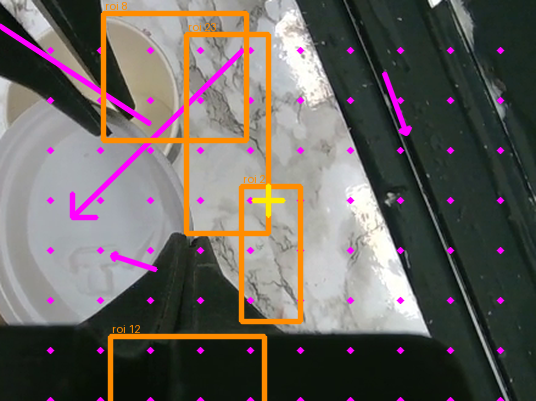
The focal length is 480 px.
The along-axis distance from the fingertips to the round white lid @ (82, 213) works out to 1.9 centimeters.
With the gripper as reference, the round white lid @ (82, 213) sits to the left.
